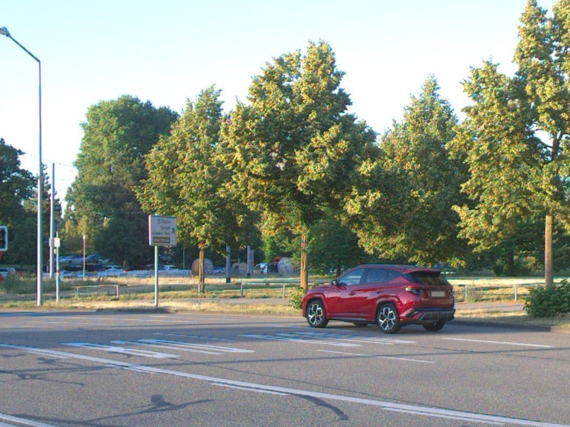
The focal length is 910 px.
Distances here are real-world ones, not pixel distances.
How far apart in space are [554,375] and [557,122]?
14.9 meters

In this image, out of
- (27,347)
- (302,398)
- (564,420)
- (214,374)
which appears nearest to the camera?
(564,420)

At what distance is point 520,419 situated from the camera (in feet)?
30.0

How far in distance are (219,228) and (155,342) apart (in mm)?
26273

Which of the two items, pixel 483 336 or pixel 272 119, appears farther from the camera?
pixel 272 119

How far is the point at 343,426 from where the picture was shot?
880 centimetres

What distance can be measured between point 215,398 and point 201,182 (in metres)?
33.8

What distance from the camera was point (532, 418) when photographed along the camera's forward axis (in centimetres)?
913

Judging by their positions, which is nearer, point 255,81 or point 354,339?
point 354,339

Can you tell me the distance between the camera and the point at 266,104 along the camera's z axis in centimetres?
3268

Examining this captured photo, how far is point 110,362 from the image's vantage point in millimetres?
14730

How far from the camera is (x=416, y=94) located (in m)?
40.5

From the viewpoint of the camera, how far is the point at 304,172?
104ft

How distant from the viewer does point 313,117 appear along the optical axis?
3262cm

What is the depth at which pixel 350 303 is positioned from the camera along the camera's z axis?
2335 centimetres

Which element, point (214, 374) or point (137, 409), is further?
point (214, 374)

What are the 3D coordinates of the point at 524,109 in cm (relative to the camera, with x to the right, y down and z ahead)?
(669, -279, 2507)

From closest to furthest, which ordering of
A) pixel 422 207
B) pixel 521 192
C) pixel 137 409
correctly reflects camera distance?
pixel 137 409 < pixel 521 192 < pixel 422 207

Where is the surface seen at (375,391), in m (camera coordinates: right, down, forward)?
(1.12, 2.12, 11.24)

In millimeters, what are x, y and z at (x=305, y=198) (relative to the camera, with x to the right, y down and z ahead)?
(778, -525, 33633)

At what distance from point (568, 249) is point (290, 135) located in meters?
37.9

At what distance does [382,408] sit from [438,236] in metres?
28.1

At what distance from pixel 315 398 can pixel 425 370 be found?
11.2 feet
